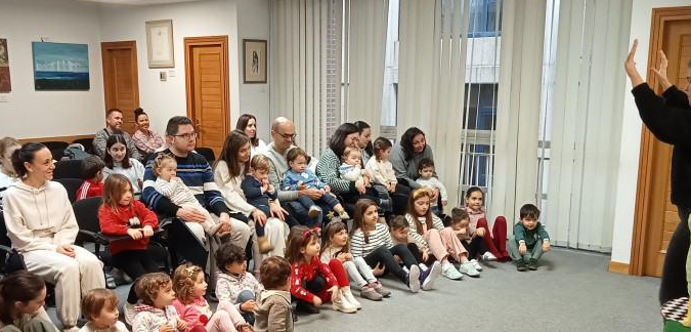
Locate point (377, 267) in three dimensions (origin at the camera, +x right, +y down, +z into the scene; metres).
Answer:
(0.25, 0.80, 5.11)

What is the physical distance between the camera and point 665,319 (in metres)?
2.27

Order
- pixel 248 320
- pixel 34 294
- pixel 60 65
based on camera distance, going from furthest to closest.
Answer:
1. pixel 60 65
2. pixel 248 320
3. pixel 34 294

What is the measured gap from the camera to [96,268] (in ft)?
12.3

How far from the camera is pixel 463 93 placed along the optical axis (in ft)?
21.8

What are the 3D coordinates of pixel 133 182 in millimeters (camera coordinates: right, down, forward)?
(-1956, 155, 5869)

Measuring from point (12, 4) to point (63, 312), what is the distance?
19.6 ft

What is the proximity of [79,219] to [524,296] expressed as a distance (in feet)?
10.6

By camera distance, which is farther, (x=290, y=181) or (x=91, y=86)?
(x=91, y=86)

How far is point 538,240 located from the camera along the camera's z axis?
18.7 ft

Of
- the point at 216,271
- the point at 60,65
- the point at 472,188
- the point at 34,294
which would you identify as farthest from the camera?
the point at 60,65

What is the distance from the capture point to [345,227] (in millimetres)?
4714

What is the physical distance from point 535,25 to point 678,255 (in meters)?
3.90

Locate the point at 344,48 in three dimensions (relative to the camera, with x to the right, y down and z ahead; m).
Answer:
(-0.02, -1.34, 7.47)

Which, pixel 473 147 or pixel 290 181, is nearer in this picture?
pixel 290 181

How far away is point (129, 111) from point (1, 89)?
1690mm

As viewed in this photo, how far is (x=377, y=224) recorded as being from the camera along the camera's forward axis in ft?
17.0

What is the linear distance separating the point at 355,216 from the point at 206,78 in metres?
3.83

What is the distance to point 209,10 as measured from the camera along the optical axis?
26.2ft

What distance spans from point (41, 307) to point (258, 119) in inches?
205

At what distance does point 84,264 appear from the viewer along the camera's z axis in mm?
3716

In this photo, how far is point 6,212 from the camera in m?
3.70

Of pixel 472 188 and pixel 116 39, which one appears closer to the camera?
pixel 472 188
